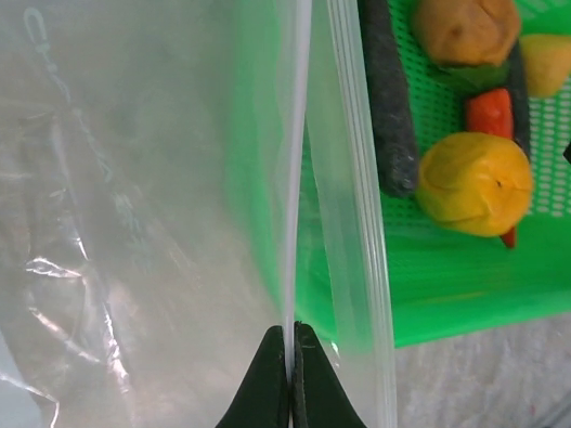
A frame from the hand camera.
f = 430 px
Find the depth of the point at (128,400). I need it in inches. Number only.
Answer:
8.5
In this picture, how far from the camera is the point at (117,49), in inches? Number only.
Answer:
8.0
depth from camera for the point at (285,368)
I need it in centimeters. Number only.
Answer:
7.5
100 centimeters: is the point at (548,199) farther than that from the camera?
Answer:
No.
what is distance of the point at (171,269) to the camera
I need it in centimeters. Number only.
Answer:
22.6
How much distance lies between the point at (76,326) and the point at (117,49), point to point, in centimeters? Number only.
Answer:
13.5
